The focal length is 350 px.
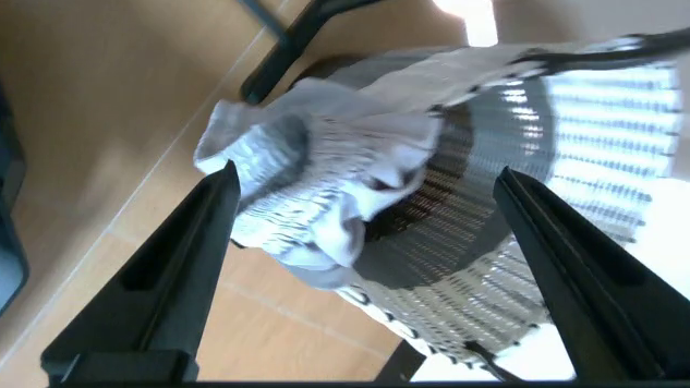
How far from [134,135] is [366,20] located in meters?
0.430

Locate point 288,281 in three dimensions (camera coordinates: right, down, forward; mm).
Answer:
(-122, 189, 764)

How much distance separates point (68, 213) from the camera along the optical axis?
0.529 metres

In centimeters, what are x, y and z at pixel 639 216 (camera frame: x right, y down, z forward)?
(42.8, 3.3, 51.1)

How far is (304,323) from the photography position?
0.815 meters

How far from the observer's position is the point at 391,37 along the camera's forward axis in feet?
2.146

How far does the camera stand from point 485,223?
0.630m

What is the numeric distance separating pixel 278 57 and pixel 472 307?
0.485m

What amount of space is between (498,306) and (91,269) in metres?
0.626

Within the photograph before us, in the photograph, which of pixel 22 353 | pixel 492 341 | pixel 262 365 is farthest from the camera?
pixel 262 365

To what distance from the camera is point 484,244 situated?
0.594 meters

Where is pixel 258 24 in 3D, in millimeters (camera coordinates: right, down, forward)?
(-134, -265, 549)

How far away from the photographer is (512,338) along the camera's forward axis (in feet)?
1.362

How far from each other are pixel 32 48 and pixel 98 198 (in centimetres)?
21.8

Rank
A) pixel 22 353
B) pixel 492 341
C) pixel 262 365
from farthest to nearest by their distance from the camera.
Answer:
1. pixel 262 365
2. pixel 22 353
3. pixel 492 341

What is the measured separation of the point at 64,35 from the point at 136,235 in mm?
309

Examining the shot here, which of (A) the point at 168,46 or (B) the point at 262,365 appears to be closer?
(A) the point at 168,46

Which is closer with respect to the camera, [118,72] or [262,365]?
[118,72]

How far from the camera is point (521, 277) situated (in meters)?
0.507

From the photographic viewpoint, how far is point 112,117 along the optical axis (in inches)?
20.26

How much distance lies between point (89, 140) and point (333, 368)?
754mm

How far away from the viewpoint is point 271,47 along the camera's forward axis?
1.876ft
